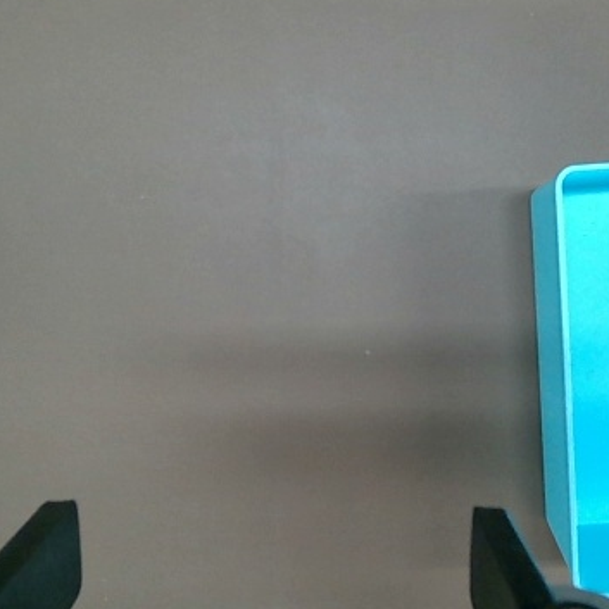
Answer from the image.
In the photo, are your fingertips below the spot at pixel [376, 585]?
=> no
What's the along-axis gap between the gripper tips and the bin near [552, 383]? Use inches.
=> 14 in
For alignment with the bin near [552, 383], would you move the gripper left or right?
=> right
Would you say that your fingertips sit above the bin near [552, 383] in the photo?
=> no
